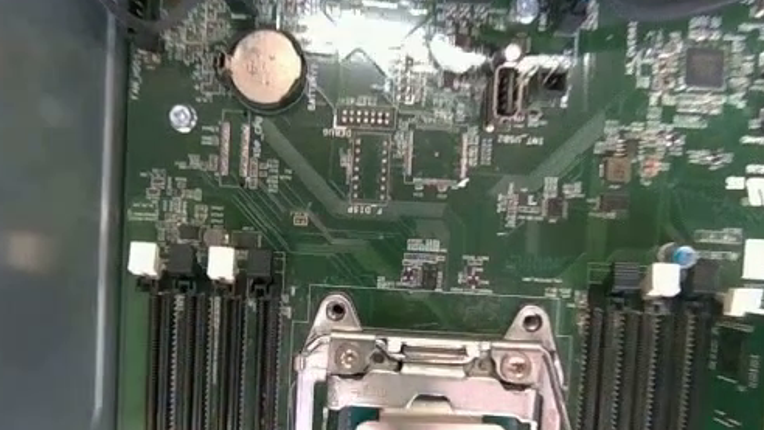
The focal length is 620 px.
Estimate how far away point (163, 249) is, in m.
0.179
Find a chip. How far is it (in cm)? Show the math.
Position in the image: (705, 62)
Edge pixels: (685, 68), (724, 68)
Apparent span = 724 - 685 = 39 px
Physical span ≈ 1.1 cm
Depth = focal length * physical span / apparent span = 620 * 1.1 / 39 = 17.5 cm
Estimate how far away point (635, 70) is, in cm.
17.5
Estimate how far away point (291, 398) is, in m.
0.179
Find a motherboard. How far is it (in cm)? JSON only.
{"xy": [494, 246], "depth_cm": 17.8}
